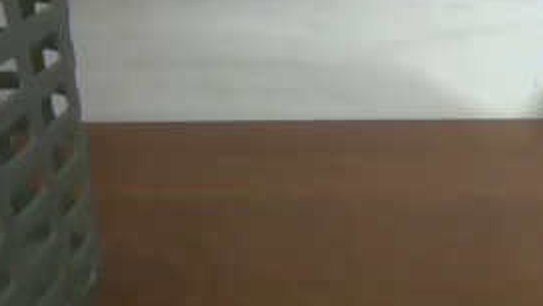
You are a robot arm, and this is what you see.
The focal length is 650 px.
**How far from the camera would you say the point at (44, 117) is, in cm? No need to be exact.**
29 centimetres.

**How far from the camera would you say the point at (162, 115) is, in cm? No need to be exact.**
67 centimetres.

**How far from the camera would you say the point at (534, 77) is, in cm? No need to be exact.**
59 centimetres.

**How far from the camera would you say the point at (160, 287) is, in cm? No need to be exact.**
42 centimetres.

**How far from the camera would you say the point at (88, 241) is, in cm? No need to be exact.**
34 centimetres.

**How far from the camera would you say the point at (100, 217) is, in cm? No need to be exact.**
51 centimetres.

